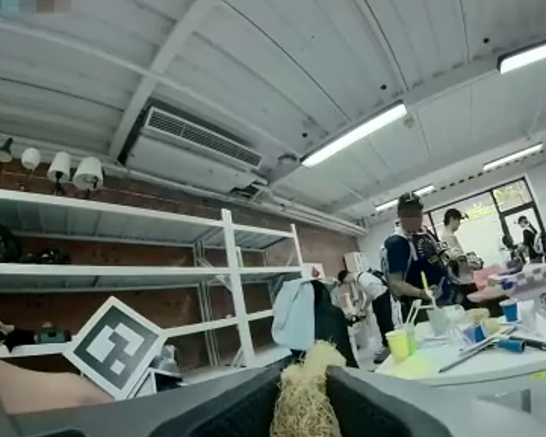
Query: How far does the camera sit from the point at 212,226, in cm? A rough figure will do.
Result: 205 centimetres
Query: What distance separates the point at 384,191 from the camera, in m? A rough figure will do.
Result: 3.93 metres
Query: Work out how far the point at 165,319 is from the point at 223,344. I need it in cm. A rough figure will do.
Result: 65 centimetres
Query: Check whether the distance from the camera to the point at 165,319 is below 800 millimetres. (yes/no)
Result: No
